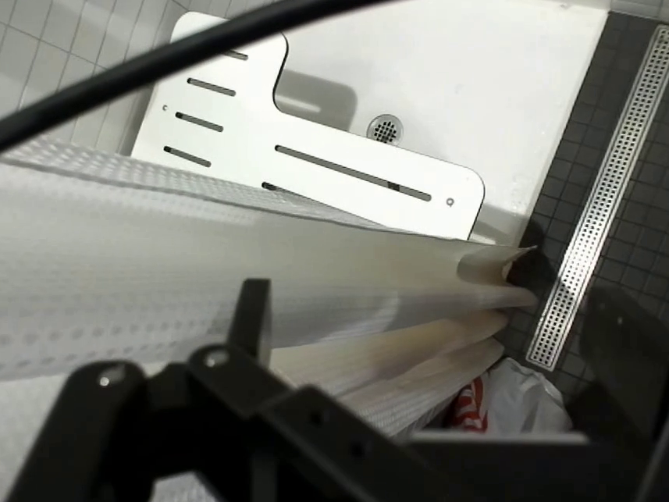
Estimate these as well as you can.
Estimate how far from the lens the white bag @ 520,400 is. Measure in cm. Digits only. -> 159.8
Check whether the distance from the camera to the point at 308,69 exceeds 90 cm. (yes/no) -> Yes.
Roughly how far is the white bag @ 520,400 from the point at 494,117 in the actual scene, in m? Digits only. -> 0.856
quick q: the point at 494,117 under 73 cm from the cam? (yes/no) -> No.
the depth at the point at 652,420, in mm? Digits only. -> 131
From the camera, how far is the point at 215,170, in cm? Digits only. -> 145.7
